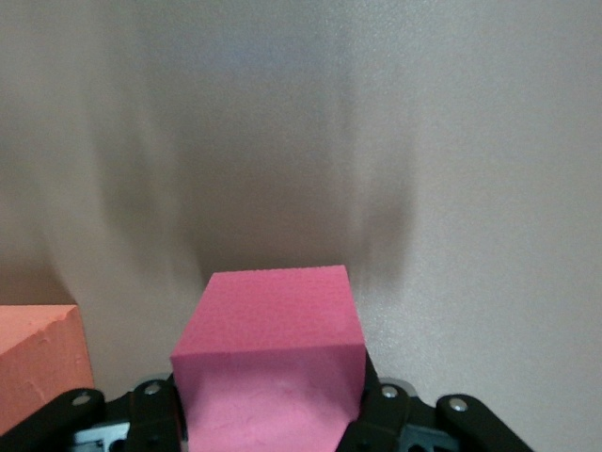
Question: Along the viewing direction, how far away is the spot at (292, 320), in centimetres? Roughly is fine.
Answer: 12 centimetres.

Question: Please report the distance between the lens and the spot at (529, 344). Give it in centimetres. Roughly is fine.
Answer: 17 centimetres.

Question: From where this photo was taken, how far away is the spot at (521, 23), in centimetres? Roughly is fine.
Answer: 15 centimetres.

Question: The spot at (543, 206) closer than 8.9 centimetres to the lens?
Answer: No.

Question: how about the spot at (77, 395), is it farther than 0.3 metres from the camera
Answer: No.

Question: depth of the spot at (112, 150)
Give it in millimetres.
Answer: 170 millimetres.

